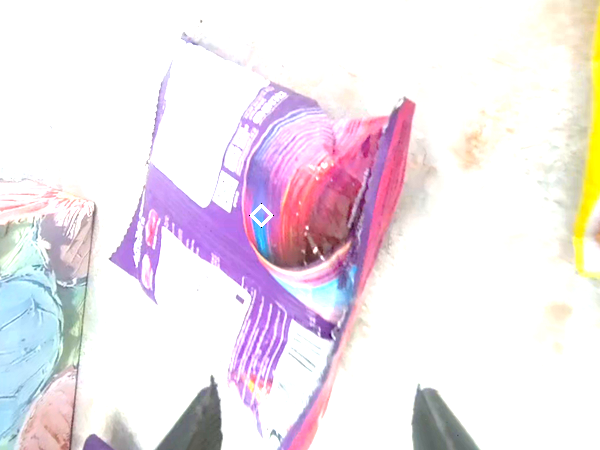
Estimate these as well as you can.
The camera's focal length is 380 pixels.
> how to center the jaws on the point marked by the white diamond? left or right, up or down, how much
18 mm left / 18 mm up
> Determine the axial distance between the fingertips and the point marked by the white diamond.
about 59 mm
